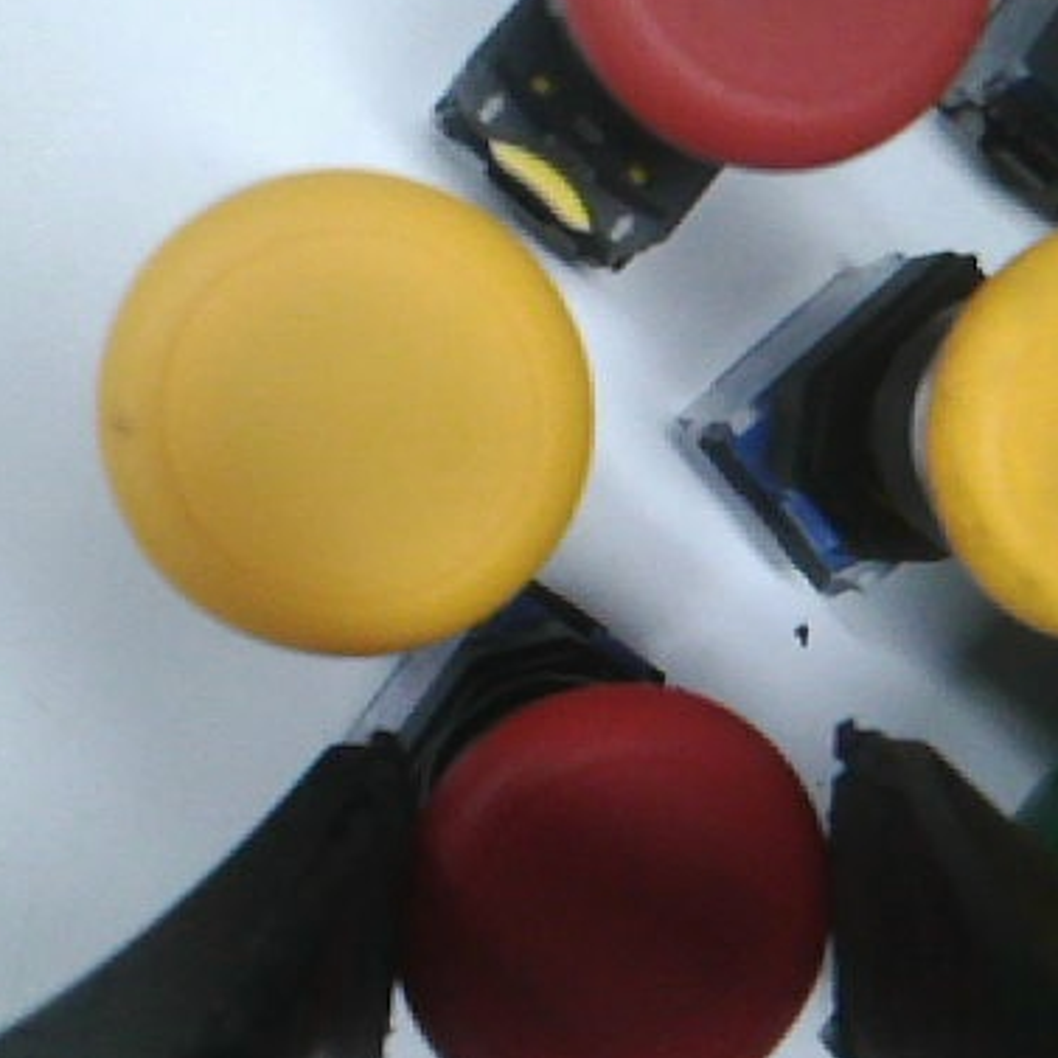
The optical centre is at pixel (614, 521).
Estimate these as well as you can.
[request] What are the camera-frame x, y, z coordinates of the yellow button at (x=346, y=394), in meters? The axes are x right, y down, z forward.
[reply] [-0.021, -0.010, 0.106]
